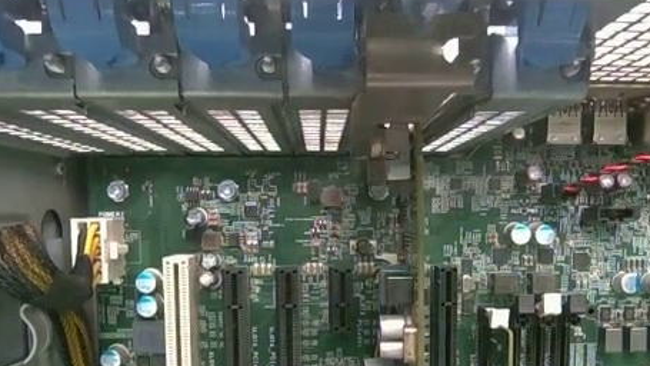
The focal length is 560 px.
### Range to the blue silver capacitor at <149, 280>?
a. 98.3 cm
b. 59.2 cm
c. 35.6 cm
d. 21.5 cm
d

